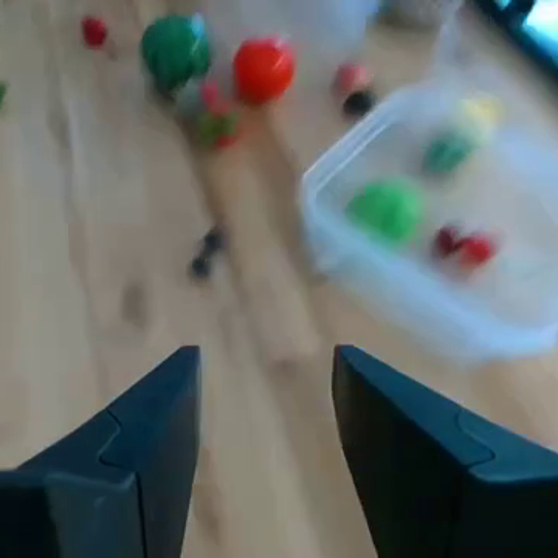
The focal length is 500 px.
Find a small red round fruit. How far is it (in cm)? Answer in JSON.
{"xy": [264, 59], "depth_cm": 42.4}
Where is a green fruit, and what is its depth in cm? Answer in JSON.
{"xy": [383, 210], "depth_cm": 33.4}
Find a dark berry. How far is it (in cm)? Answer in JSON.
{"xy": [360, 101], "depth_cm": 45.4}
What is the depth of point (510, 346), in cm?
32.9
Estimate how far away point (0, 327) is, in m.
0.302
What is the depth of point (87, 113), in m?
0.418
